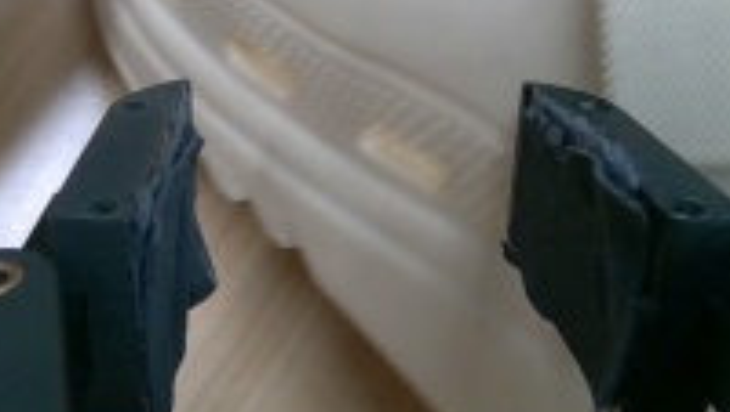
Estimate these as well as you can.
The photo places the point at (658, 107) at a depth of 102 millimetres.
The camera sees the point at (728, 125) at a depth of 104 millimetres.
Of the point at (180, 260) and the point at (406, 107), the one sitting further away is the point at (406, 107).
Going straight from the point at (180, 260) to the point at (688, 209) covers 55 millimetres.
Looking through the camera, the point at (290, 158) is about 162 millimetres away.
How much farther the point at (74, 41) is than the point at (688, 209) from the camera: 115 millimetres.
